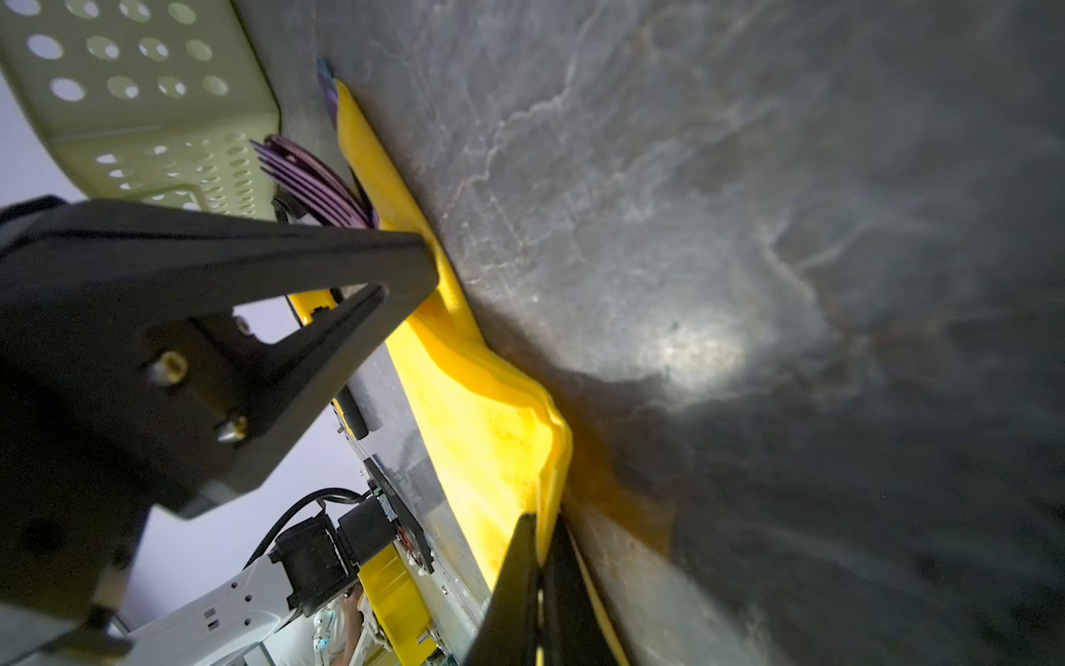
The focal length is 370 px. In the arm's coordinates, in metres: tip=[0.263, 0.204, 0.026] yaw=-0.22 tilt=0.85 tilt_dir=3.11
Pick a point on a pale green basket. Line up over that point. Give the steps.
Pale green basket: at (138, 84)
Spot straight below the gripper: (579, 489)
Error right in the picture ≈ -0.210 m
Error up in the picture ≈ 0.081 m
Picture right, in the arm's axes = (cos(yaw), sin(yaw)) = (cos(-0.22), sin(-0.22)) = (0.976, -0.218)
Picture up, in the arm's axes = (-sin(yaw), cos(yaw)) = (0.218, 0.976)
Move = error right × picture right + error up × picture up = -0.210 × (0.976, -0.218) + 0.081 × (0.218, 0.976) = (-0.187, 0.125) m
New position = tip + move = (0.263, 0.204) + (-0.187, 0.125) = (0.076, 0.329) m
Distance to move = √((-0.187)² + 0.125²) = 0.225 m
Lined up before the move (within 0.02 m)? 0.225 ≥ 0.02, so no
